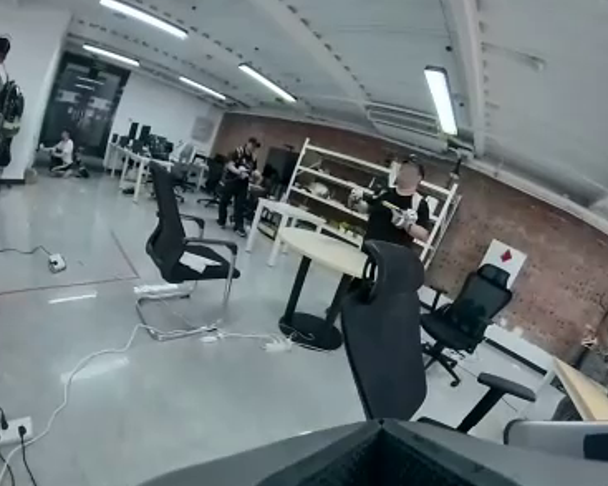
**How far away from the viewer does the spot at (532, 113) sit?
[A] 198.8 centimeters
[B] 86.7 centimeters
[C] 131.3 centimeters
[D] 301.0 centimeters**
A

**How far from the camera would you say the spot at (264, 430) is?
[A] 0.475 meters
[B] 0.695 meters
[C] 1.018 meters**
C

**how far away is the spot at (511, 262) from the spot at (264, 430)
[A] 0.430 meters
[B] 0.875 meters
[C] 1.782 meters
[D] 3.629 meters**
D

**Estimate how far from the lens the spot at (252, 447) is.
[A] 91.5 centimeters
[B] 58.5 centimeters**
A

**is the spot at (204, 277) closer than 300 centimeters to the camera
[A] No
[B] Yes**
B

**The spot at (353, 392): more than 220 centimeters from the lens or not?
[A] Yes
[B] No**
B

